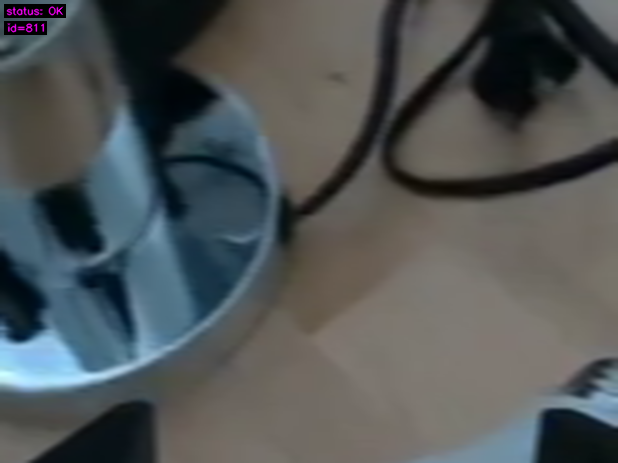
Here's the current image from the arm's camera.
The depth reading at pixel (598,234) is 0.211 meters.
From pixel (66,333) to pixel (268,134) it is 0.081 meters.
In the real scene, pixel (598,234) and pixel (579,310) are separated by 0.022 meters, point to point.
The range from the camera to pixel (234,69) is 0.252 meters.
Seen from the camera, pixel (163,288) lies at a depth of 0.193 meters.
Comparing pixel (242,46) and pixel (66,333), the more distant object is pixel (242,46).
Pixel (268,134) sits 0.236 meters from the camera.
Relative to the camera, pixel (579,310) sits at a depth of 0.199 meters.
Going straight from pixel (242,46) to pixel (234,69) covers 0.010 meters.
